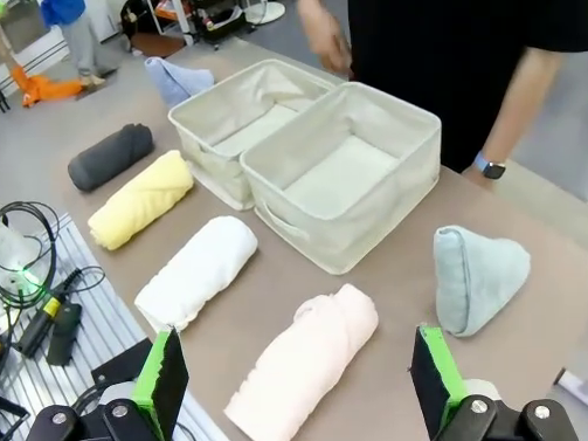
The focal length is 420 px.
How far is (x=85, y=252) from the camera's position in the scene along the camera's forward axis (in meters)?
0.975

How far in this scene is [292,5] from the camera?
3414 mm

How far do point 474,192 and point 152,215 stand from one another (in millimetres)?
599

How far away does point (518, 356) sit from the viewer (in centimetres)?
52.5

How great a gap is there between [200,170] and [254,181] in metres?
0.222

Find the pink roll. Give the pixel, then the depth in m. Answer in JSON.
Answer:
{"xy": [303, 367], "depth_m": 0.501}

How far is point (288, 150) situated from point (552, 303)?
20.26 inches

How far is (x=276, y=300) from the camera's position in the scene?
0.655m

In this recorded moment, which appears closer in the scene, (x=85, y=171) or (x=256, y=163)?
(x=256, y=163)

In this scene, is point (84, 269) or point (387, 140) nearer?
point (387, 140)

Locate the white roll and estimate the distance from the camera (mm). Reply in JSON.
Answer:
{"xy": [199, 273], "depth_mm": 628}

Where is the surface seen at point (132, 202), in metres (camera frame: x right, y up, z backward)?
(-0.300, 0.032, -0.753)

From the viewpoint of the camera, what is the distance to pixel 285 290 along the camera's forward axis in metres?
0.661

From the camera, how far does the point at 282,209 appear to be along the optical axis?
2.094 ft

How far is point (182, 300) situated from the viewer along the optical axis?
608mm

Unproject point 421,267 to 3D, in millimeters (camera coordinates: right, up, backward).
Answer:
(200, -74, -647)

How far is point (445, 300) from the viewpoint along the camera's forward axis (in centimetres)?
52.1

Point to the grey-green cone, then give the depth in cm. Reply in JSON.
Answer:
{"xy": [476, 276], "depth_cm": 47.6}

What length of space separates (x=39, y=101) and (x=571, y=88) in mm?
4143

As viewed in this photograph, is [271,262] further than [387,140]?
No
